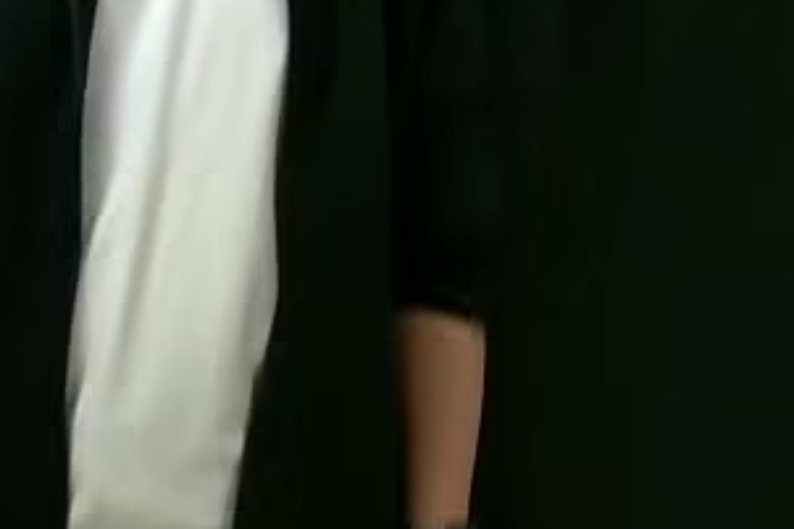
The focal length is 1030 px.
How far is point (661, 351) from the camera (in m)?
1.00
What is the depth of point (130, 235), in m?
0.70
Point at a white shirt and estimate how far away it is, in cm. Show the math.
Pixel: (161, 203)
Opposite edges: (82, 219), (274, 223)
Span in the image = √((274 - 82)² + (223 - 219)²) = 192 px
True span ≈ 13.1 cm
Depth = focal length · true span / span in the image = 1030 · 13.1 / 192 = 70.3 cm
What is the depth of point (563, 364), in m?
0.99
